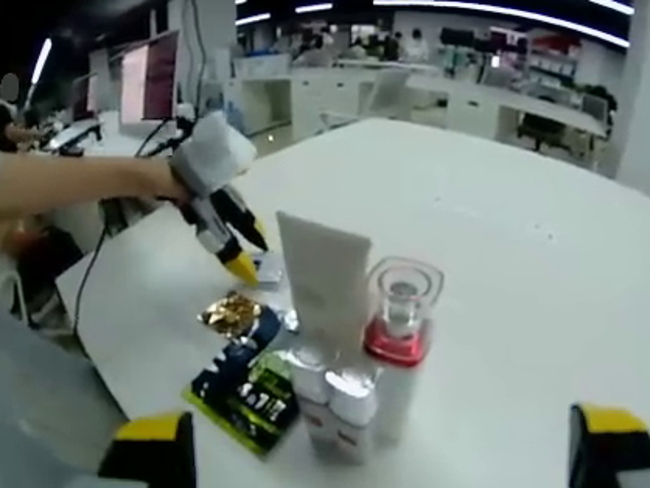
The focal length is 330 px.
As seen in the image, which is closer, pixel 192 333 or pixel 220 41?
pixel 192 333

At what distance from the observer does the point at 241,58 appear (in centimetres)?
333.8

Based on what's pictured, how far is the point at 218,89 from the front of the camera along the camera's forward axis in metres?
3.58

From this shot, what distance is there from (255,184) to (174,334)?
1.383 feet

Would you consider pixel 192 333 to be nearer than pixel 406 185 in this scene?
Yes

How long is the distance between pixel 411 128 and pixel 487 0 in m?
4.66

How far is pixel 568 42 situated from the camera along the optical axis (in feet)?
10.33

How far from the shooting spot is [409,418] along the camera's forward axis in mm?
251

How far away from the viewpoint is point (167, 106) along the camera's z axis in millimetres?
627

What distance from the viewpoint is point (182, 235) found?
1.793 ft

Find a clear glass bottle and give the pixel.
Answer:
[398, 311]

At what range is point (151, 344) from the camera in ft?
1.13

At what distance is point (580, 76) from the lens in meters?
3.24

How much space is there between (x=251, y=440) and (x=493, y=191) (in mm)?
636

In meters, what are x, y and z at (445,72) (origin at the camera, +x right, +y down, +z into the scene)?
(1.642, -2.556, 4.070)

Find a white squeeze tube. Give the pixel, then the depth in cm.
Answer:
(325, 282), 18.3 cm

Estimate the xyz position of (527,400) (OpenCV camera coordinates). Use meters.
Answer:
(0.190, 0.151, 0.243)

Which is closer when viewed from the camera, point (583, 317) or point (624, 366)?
point (624, 366)

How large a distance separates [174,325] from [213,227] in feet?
0.44
